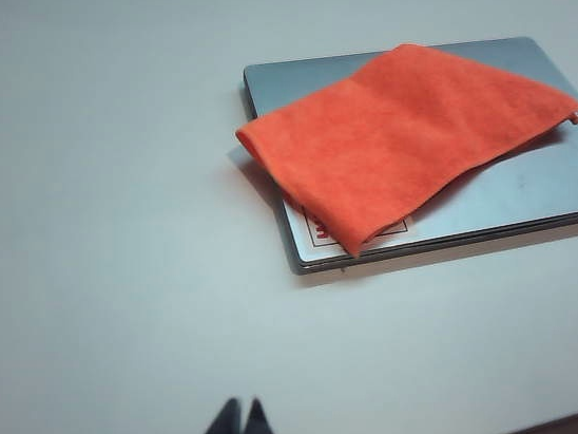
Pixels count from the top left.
The camera sees the orange rag at (408, 130) at a depth of 41.3 centimetres.
The estimated distance from the point at (45, 419) to the white sticker at (321, 233) is 21.9 centimetres.
Measured from the camera, the white sticker at (321, 233) is 36.4 centimetres away.
Depth comparison of the point at (45, 419) and the laptop at (536, 188): the farther is the laptop at (536, 188).
The range from the camera to the point at (13, 360) is 31.6 centimetres.
The camera is separated from the point at (192, 12) by 55.9 centimetres.
Along the camera's viewing axis, the point at (255, 276) is 36.3 centimetres out.
